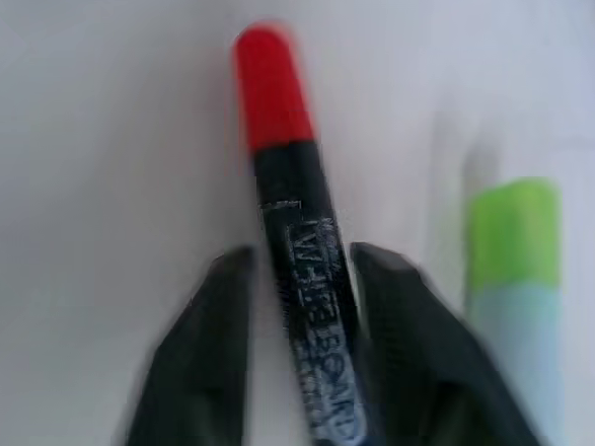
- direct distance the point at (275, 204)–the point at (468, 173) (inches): 3.6
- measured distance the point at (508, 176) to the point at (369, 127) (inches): 2.7
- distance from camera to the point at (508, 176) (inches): 6.4
